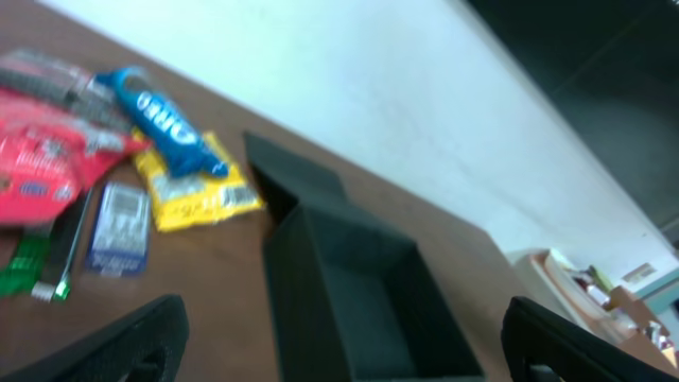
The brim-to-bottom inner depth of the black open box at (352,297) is 78 mm.
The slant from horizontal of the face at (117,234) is 1°.
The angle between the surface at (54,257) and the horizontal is 11°.
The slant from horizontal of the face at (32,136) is 11°.
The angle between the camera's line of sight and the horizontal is 25°.
